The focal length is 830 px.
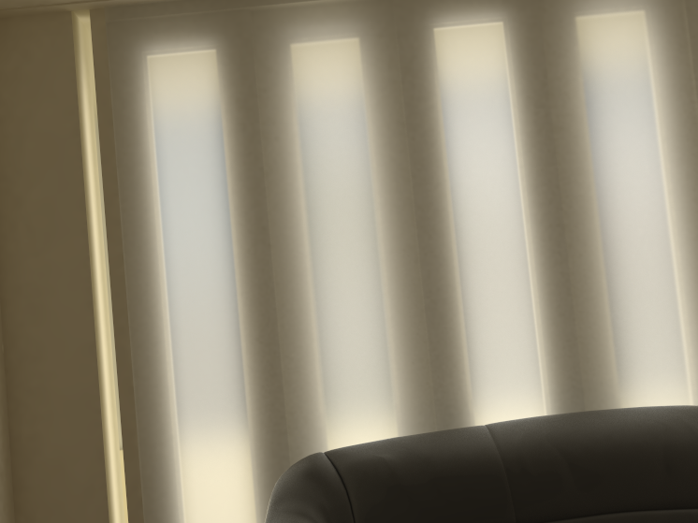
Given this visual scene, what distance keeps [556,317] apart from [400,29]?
4.04 feet

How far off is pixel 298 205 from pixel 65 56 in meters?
1.07

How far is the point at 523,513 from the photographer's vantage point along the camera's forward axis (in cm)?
263

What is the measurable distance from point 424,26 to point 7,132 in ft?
5.38

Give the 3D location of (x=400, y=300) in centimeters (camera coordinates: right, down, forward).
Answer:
(19, 15, 310)

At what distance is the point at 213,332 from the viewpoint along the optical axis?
10.1ft

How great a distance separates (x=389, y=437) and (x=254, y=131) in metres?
1.25

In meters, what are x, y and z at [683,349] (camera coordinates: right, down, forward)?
(1.23, 0.32, 3.11)

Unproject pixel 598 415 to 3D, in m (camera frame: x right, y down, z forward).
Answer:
(0.84, 0.52, 2.83)

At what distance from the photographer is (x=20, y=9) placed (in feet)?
10.1

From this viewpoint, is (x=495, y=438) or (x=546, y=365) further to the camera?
(x=546, y=365)

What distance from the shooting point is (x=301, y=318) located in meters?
3.08

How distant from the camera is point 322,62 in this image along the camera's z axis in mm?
3149

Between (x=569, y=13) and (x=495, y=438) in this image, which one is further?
(x=569, y=13)

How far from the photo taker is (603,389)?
309cm

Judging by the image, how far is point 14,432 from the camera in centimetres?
305

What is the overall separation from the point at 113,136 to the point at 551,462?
1960 mm

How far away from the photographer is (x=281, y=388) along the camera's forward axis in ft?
10.0

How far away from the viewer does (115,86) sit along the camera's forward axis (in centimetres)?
312

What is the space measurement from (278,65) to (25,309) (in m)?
1.32

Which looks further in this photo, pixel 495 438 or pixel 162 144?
pixel 162 144
